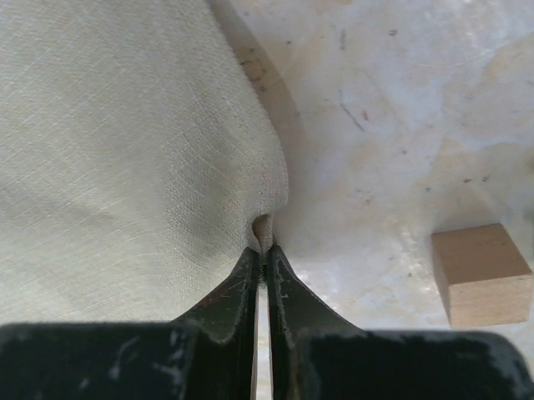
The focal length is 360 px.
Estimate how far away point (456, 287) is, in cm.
11.7
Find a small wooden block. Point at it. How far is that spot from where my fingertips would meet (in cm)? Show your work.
Where the fingertips would meet: at (265, 252), depth: about 14.9 cm
Small wooden block: at (481, 271), depth: about 11.7 cm
Forward = object depth - fingertip depth = 11.7 - 14.9 = -3.2 cm
Right of the fingertips: about 7.2 cm
Down from the fingertips: about 0.2 cm
Straight-line distance = sqrt(forward^2 + right^2 + down^2) = sqrt((-3.2)^2 + 7.2^2 + 0.2^2) = 7.9 cm
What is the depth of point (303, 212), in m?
0.137
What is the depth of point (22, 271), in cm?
17.2
